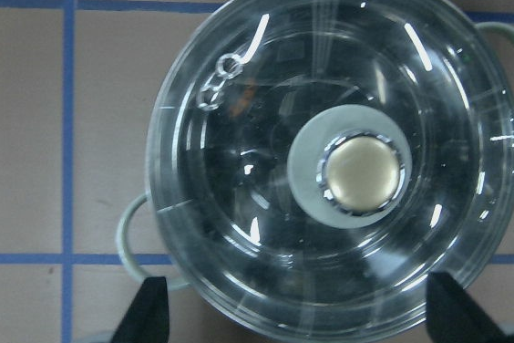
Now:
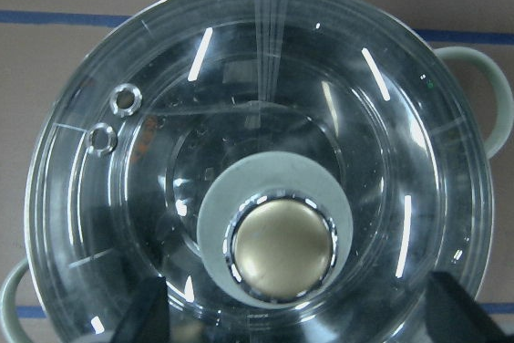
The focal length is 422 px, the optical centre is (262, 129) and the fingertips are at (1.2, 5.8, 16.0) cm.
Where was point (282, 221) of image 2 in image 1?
[361, 153]
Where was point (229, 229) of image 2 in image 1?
[322, 160]
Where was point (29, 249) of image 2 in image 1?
[149, 183]
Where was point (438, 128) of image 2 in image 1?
[478, 96]
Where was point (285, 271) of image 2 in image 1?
[366, 189]
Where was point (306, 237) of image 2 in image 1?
[381, 163]
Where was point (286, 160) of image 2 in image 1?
[359, 110]
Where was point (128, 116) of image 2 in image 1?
[228, 79]
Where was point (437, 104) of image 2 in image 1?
[478, 75]
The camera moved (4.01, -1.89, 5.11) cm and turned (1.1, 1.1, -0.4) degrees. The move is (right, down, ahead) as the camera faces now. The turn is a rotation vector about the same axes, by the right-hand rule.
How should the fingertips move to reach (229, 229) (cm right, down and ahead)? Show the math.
Same point in image 1: (322, 160)
Lens distortion: small
Corrected for the turn = (322, 160) rotated by (-1.1, -1.1, 0.4) degrees = (314, 168)
Shift in x = 314 - 229 = 85 px
Pixels from centre = 314 - 262 = 52 px
Depth = (focal length * move right - pixels from centre * move ahead) / shift = (422 * 4.01 - 52 * 5.11) / 85 = (1692.22 - 265.72) / 85 = 1426.5 / 85 = 16.8 cm
Right of the camera = (x - centre x) * depth / focal length = (229 - 262) * 16.8 / 422 = -1.3 cm
Down from the camera = (y - centre y) * depth / focal length = (229 - 129) * 16.8 / 422 = 4.0 cm
Offset = (right, down, depth) - fingertips = (-1.3, 4.0, 16.8) - (1.2, 5.8, 16.0) = (-2.5, -1.8, 0.8) cm
Between the fingers? no
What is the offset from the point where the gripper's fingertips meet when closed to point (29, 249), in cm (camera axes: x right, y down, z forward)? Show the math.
Same point in image 1: (149, 183)
Lens distortion: small
Corrected for the turn = (149, 183) rotated by (-1.1, -1.1, 0.4) degrees = (140, 191)
Shift in x = 140 - 29 = 111 px
Pixels from centre = 140 - 262 = -122 px
Depth = (focal length * move right - pixels from centre * move ahead) / shift = (422 * 4.01 - (-122) * 5.11) / 111 = (1692.22 - (-623.42)) / 111 = 2315.64 / 111 = 20.9 cm
Right of the camera = (x - centre x) * depth / focal length = (29 - 262) * 20.9 / 422 = -11.5 cm
Down from the camera = (y - centre y) * depth / focal length = (249 - 129) * 20.9 / 422 = 5.9 cm
Offset = (right, down, depth) - fingertips = (-11.5, 5.9, 20.9) - (1.2, 5.8, 16.0) = (-12.7, 0.1, 4.9) cm
Between the fingers? no
